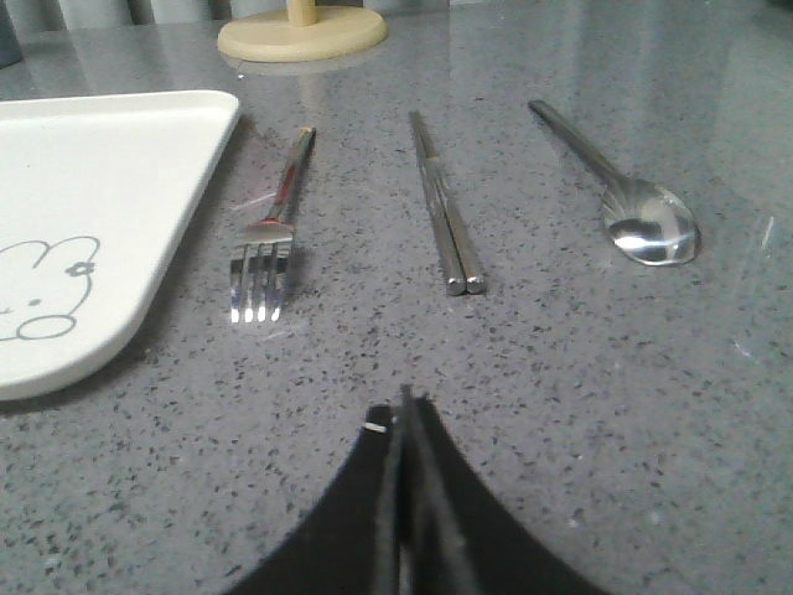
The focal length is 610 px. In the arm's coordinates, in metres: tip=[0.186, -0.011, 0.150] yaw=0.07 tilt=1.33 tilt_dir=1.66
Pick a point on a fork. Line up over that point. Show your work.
Fork: at (270, 234)
Where the gripper would land: (425, 578)
Gap right in the image: about -0.055 m
Gap up in the image: about 0.134 m
Image right, in the arm's axes = (cos(yaw), sin(yaw)) = (cos(0.07), sin(0.07)) = (0.998, 0.070)
Image up, in the arm's axes = (-sin(yaw), cos(yaw)) = (-0.070, 0.998)
Move = gap right * image right + gap up * image up = -0.055 * (0.998, 0.070) + 0.134 * (-0.070, 0.998) = (-0.064, 0.130) m
Goal = tip + move = (0.186, -0.011) + (-0.064, 0.130) = (0.122, 0.119) m
Distance to move = sqrt((-0.064)^2 + 0.130^2) = 0.145 m
Lined up before the move (within 0.02 m)? 0.145 >= 0.02, so no
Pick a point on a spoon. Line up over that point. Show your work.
Spoon: at (626, 185)
Where the gripper would land: (425, 578)
Gap right in the image: about 0.102 m
Gap up in the image: about 0.185 m
Image right, in the arm's axes = (cos(yaw), sin(yaw)) = (cos(0.07), sin(0.07)) = (0.998, 0.070)
Image up, in the arm's axes = (-sin(yaw), cos(yaw)) = (-0.070, 0.998)
Move = gap right * image right + gap up * image up = 0.102 * (0.998, 0.070) + 0.185 * (-0.070, 0.998) = (0.089, 0.192) m
Goal = tip + move = (0.186, -0.011) + (0.089, 0.192) = (0.275, 0.181) m
Distance to move = sqrt(0.089^2 + 0.192^2) = 0.212 m
Lined up before the move (within 0.02 m)? 0.212 >= 0.02, so no
